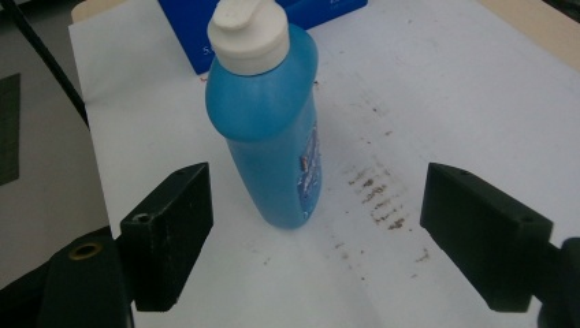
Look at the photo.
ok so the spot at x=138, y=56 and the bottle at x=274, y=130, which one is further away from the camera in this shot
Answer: spot at x=138, y=56
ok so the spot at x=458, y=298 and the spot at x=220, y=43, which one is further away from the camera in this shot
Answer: spot at x=458, y=298
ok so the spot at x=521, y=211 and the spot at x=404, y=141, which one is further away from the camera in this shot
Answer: spot at x=404, y=141
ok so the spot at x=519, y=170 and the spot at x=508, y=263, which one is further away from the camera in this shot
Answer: spot at x=519, y=170
